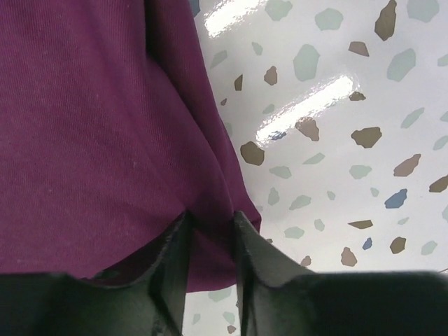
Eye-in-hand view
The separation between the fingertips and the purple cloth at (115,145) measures 3 in.
